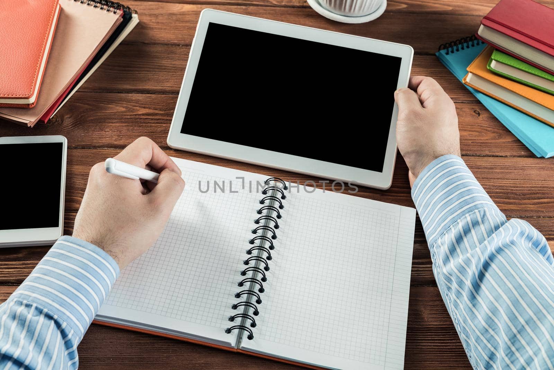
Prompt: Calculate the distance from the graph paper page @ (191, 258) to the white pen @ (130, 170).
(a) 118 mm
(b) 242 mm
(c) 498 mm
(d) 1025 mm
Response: (a)

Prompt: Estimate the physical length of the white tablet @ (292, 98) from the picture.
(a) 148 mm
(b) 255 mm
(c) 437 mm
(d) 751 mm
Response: (b)

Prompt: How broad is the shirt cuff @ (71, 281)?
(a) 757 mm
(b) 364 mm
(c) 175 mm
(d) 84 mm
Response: (d)

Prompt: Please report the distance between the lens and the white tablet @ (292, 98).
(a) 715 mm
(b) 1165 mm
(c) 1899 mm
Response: (a)

